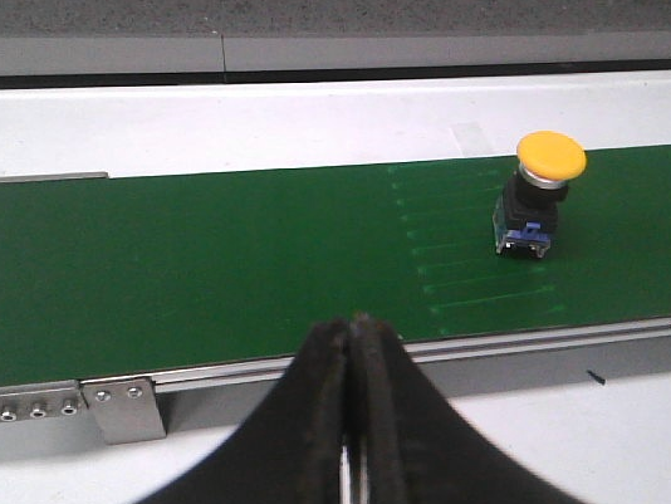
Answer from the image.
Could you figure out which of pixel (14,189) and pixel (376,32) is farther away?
Pixel (376,32).
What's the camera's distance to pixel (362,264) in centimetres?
About 37.6 cm.
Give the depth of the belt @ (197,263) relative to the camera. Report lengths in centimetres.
That's 37.0 cm.
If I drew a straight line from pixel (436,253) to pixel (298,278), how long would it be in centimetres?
Somewhere around 8.8 cm.
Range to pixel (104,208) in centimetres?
It's about 39.4 cm away.
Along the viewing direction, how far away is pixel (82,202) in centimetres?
It's roughly 39.5 cm from the lens.
